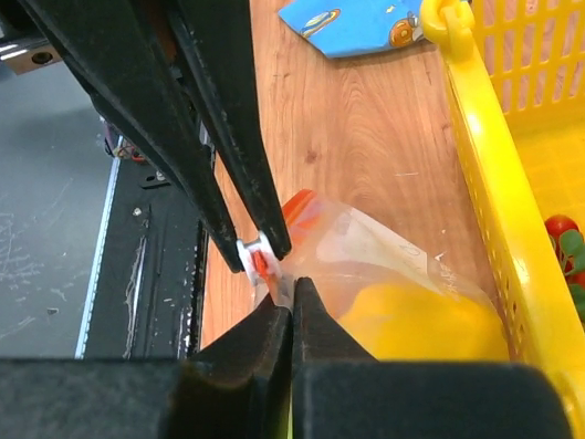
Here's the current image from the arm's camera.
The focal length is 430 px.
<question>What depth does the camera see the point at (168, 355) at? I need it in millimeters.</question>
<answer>Around 417mm.</answer>
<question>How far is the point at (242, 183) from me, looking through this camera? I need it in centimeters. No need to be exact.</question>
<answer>Roughly 12cm.</answer>
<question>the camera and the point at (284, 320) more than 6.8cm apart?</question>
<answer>yes</answer>
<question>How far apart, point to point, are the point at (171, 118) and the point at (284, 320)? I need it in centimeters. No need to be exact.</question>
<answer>That's roughly 5cm.</answer>
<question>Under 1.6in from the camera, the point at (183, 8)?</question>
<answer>no</answer>
